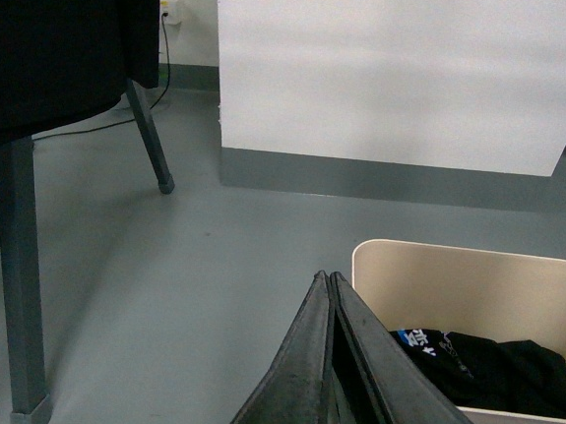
From the viewpoint of this photo, the black garment seen at <51, 49> is 354 millimeters away.
From the lens, the point at <386, 415> is about 58 millimeters away.
Measured in 3D, the distance from the black garment seen at <51, 49> to the point at <386, 415> is 412 millimeters.
The z-distance from the camera to the point at <441, 361> is 603 millimeters.
The point at <220, 15> lies at roughly 842 millimeters from the camera.
The vector from the point at <10, 224> to the point at <441, 361> has a length of 623 millimeters.
From where the picture was taken, the point at <394, 368> is about 66 millimeters away.
Comparing how far the point at <124, 423> and the point at <10, 224> are from the camera, the nearer is the point at <10, 224>.
